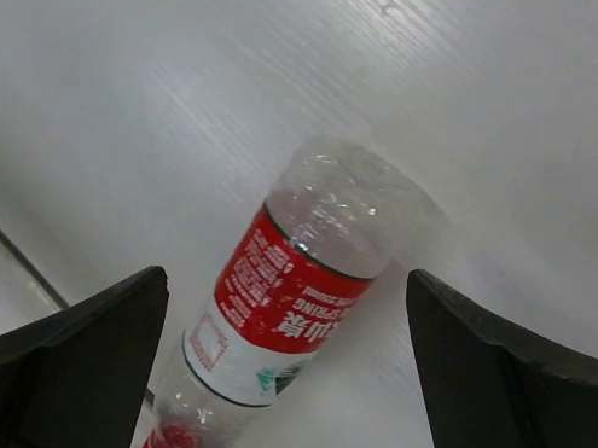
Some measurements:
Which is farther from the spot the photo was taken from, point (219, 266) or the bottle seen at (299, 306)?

Point (219, 266).

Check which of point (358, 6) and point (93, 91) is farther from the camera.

Point (93, 91).

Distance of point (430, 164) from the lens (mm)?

~228 mm.

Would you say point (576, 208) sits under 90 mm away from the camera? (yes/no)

No.

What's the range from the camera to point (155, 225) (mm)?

~290 mm.

